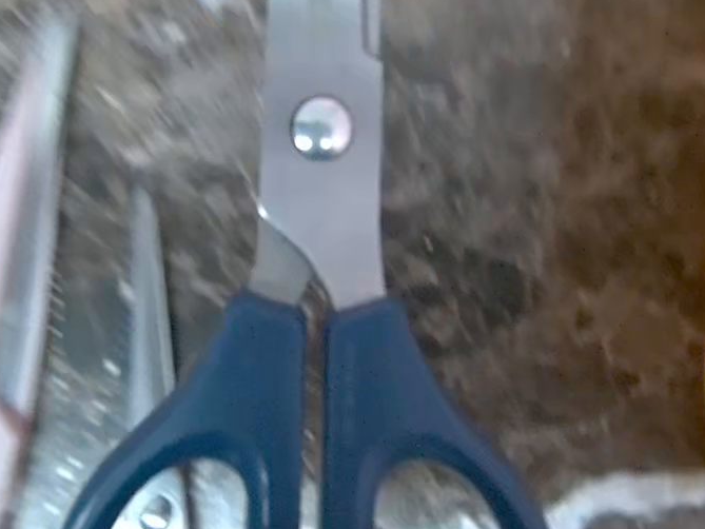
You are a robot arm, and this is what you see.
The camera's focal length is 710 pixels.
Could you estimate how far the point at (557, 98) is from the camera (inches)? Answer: It's roughly 6.0 inches from the lens.
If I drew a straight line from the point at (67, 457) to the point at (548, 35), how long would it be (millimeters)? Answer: That's roughly 134 millimeters.
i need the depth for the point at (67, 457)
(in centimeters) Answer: 15.4 centimeters.
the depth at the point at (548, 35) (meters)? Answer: About 0.150 meters from the camera.
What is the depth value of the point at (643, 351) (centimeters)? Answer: It's roughly 15.6 centimeters from the lens.
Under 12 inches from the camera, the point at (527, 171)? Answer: Yep
